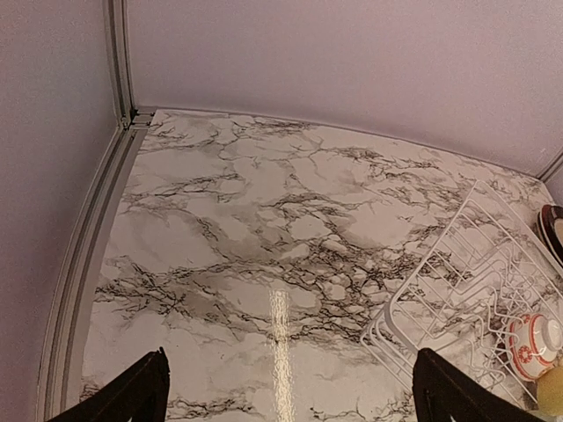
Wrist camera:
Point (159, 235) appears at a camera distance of 13.8 inches.
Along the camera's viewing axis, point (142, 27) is 15.1 inches out.
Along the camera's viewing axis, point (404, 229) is 17.5 inches out.
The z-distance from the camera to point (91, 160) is 16.2 inches.
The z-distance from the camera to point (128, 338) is 10.6 inches.
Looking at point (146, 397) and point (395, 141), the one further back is point (395, 141).
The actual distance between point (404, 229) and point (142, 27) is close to 21.5 inches.
